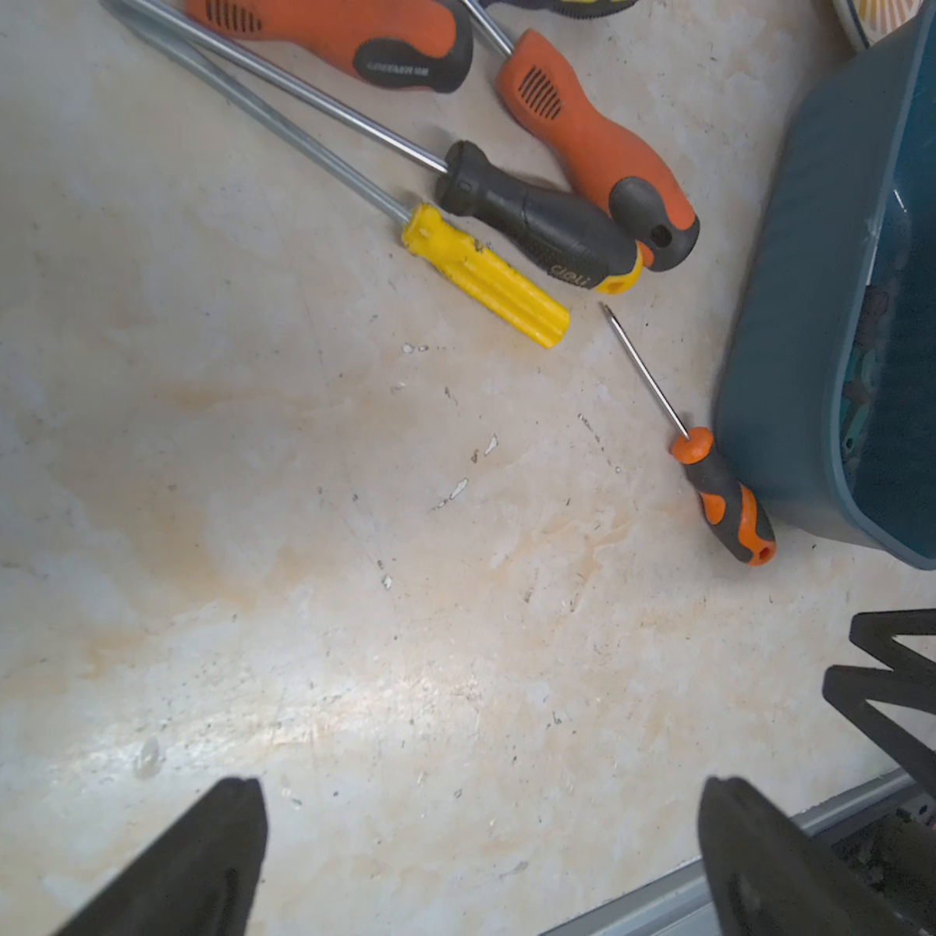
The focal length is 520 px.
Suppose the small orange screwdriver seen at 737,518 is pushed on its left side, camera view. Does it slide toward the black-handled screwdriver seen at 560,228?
no
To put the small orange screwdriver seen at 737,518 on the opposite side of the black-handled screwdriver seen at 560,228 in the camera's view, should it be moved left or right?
left
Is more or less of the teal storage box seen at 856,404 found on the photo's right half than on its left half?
more
